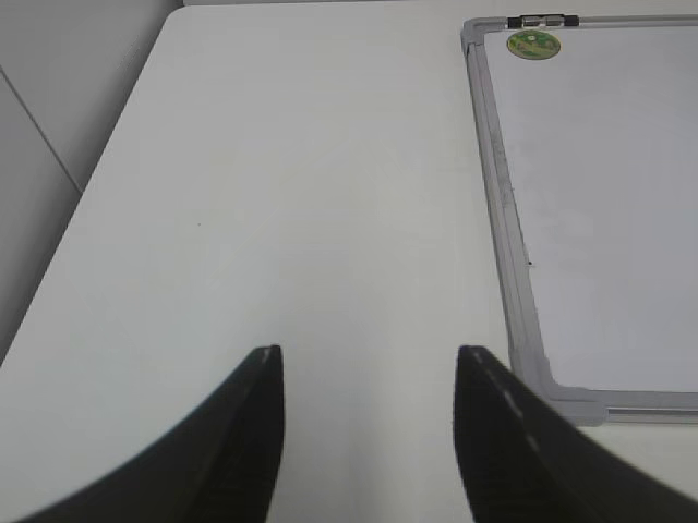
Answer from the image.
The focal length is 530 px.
Q1. How far does the camera sit from the board at (611,218)? Answer in centimeters. No need to be exact. Just the number.
A1. 43

Q2. Does pixel (81,146) lie farther from the camera than pixel (191,235)?
A2. Yep

Q3. Find the distance between pixel (540,284) and the camera. Answer in centimeters. No need to be exact. Just the number.
A3. 39

